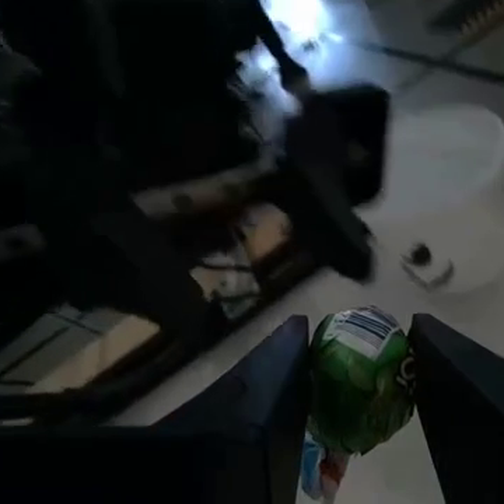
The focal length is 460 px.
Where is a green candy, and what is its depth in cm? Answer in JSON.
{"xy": [361, 354], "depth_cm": 9.4}
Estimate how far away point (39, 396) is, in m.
0.503
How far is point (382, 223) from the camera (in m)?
0.386
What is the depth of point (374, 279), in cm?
49.4
